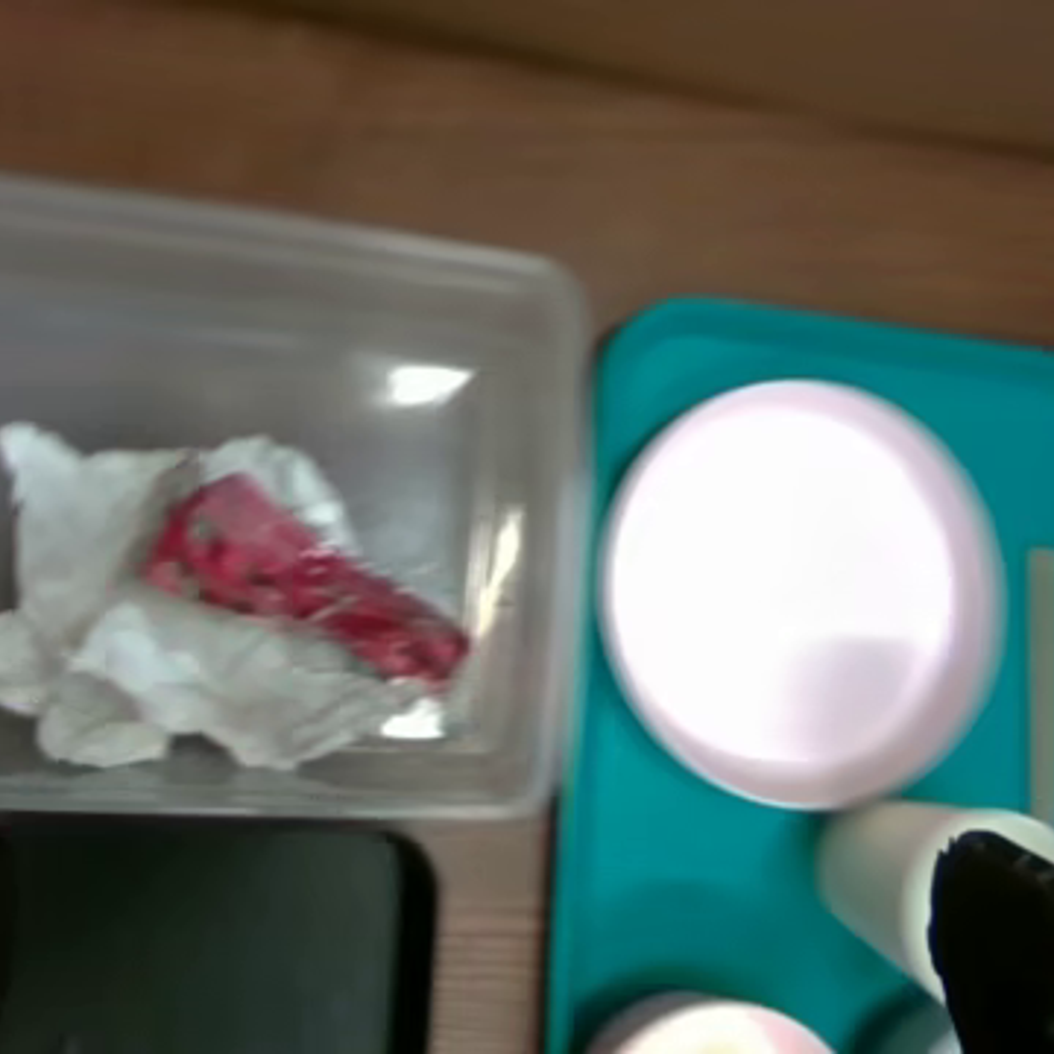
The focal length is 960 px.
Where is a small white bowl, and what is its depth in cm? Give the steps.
Location: (803, 554)
Opposite edges: (802, 382), (802, 806)
Apparent span = 806 − 382 = 424 px
True span ≈ 18.7 cm
Depth = focal length × true span ÷ apparent span = 960 × 18.7 ÷ 424 = 42.3 cm
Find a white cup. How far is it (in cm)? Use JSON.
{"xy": [885, 838], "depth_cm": 37.8}
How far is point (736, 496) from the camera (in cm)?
43.1
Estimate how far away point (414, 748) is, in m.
0.39
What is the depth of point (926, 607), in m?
0.45
